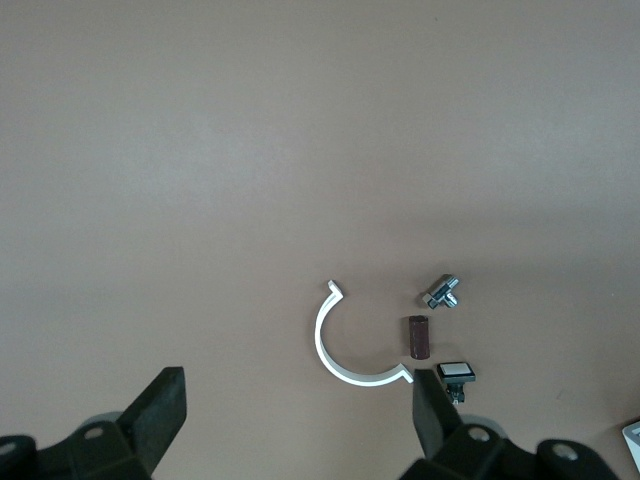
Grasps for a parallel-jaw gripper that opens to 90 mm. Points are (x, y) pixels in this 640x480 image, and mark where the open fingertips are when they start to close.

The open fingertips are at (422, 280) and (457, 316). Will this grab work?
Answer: Yes

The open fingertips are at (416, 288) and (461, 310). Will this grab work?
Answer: Yes

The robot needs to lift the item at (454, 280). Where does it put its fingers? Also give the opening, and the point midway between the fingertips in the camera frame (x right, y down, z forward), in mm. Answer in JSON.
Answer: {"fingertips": [[431, 280], [456, 308]], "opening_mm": 59, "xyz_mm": [185, 77, 591]}

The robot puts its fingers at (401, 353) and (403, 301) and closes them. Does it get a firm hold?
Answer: No

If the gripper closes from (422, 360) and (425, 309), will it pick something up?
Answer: Yes

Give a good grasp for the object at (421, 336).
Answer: [[402, 336], [432, 334]]

